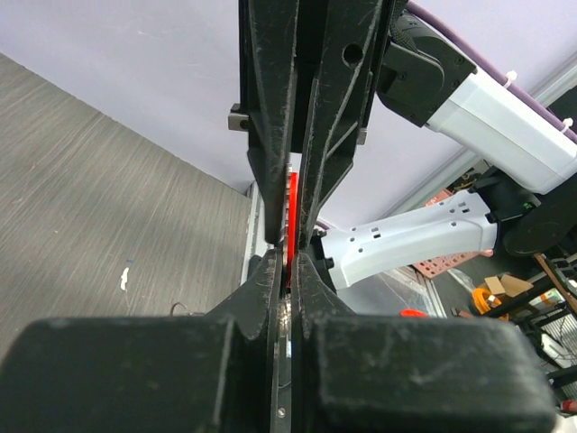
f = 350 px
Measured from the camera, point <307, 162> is 138 millimeters away.
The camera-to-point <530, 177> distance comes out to 342 millimeters.
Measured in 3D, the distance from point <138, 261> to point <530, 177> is 448 millimeters.
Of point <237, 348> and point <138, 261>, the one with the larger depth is point <138, 261>.
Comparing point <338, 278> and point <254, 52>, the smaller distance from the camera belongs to point <254, 52>.
